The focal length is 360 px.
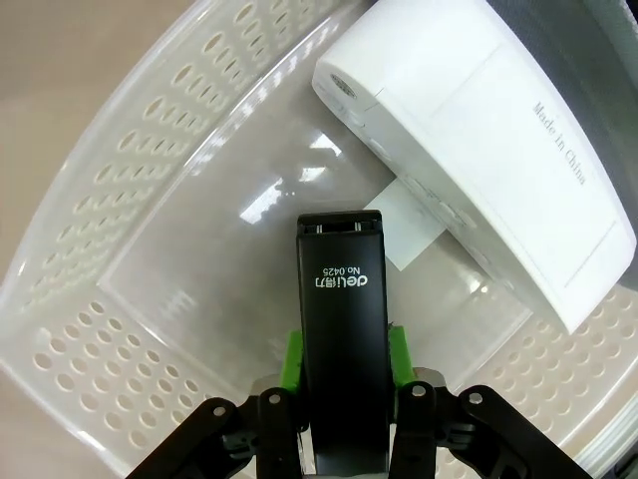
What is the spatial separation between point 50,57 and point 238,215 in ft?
0.450

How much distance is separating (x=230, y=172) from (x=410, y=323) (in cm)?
11.5

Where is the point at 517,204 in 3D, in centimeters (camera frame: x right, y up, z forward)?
(5.7, 1.2, 9.3)

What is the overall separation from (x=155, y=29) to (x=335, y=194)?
11.9cm

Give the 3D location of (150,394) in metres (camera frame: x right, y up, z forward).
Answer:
(-0.076, -0.067, 0.141)

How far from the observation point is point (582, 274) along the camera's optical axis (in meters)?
0.101

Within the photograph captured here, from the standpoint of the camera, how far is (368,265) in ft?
0.385

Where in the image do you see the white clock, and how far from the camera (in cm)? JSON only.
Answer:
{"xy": [478, 151], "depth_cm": 8.8}

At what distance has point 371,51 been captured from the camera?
8.4 cm

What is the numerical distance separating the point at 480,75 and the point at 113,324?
0.590 feet

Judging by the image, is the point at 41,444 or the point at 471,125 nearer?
the point at 471,125

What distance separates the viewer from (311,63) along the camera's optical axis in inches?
5.72

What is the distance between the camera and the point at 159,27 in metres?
0.138

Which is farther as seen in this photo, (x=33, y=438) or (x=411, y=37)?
(x=33, y=438)

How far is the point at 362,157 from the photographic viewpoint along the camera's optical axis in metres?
0.157

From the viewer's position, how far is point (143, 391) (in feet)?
0.458

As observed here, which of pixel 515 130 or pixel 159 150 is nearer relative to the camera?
pixel 515 130

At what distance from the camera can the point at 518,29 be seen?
0.275ft
